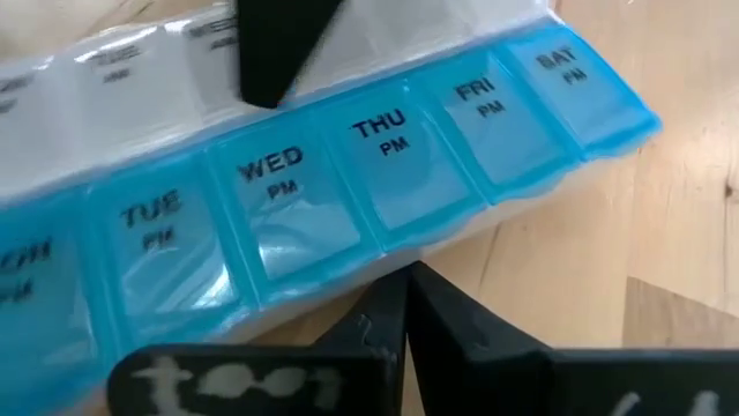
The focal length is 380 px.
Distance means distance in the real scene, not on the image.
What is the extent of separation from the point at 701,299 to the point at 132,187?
0.178 meters

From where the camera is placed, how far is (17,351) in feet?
0.279

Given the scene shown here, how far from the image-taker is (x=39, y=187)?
10.1cm

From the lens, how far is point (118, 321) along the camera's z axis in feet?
0.285

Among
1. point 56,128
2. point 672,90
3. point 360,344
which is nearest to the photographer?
point 360,344

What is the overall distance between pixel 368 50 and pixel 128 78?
0.075 metres

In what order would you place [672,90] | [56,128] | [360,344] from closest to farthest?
[360,344] < [56,128] < [672,90]

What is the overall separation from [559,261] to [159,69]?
0.471 feet

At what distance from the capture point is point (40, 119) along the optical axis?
0.358 ft

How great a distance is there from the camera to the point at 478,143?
0.107 meters

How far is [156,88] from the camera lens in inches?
4.44

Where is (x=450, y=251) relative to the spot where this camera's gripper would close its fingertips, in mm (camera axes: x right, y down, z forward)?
(16, -6, 14)

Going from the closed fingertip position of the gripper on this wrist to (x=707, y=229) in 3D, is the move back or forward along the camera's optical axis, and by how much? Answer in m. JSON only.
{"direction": "forward", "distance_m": 0.025}

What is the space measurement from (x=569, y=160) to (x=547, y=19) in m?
0.060

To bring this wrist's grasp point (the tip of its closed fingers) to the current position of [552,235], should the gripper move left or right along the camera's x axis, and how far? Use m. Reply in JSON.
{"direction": "right", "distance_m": 0.053}

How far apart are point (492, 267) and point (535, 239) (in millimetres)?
20

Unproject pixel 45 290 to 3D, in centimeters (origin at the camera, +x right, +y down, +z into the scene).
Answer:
(-8.0, 1.9, 9.0)

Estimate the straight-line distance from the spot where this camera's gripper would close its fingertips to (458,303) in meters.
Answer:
0.034

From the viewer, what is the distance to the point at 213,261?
3.62 inches

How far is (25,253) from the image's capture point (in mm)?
94

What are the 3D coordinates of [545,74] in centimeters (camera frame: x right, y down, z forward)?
(5.6, -4.4, 12.0)

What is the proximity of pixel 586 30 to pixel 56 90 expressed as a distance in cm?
22.2

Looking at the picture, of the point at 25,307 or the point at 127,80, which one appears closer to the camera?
the point at 25,307

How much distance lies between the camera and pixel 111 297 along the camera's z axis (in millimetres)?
89

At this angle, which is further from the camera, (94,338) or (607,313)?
(607,313)

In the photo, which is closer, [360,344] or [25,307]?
[360,344]

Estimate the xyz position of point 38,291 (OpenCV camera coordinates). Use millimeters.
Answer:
(-82, 20, 90)
